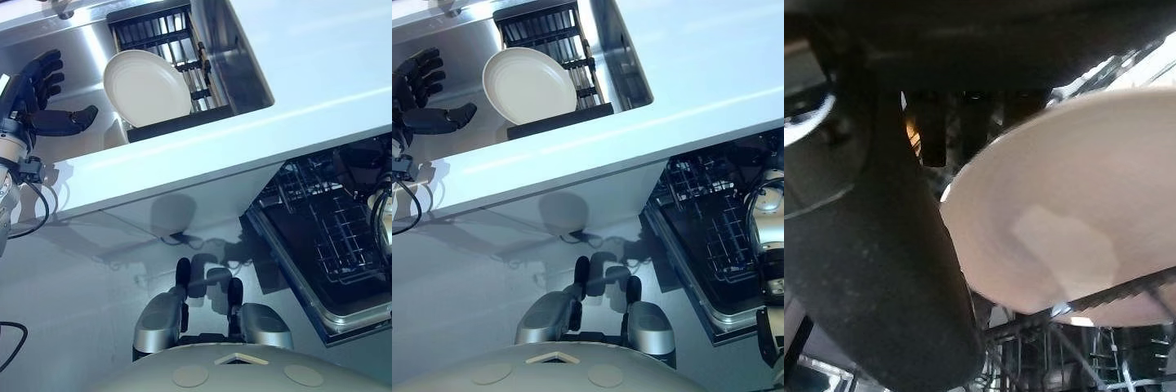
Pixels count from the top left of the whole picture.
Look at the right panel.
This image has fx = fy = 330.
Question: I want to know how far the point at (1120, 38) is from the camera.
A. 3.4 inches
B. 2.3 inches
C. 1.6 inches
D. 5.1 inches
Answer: B. 2.3 inches

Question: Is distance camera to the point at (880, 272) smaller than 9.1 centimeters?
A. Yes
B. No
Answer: A. Yes

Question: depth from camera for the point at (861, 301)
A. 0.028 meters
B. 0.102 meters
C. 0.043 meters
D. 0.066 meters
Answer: D. 0.066 meters

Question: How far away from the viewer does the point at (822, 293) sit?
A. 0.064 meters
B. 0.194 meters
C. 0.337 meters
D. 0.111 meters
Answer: A. 0.064 meters

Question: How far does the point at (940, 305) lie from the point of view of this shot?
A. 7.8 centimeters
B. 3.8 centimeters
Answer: A. 7.8 centimeters

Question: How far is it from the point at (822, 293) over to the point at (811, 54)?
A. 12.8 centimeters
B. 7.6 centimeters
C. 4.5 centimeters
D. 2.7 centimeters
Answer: C. 4.5 centimeters

